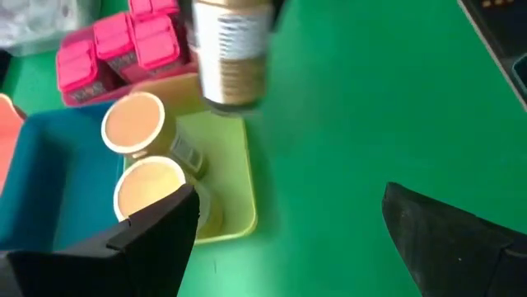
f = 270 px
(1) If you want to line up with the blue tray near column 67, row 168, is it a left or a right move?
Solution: Pretty sure it's left.
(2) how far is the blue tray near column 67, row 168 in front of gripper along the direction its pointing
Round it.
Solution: About 9 inches, forward only.
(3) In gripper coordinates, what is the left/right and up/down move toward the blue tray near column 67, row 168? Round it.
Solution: Go 11 inches to the left and 3 inches down.
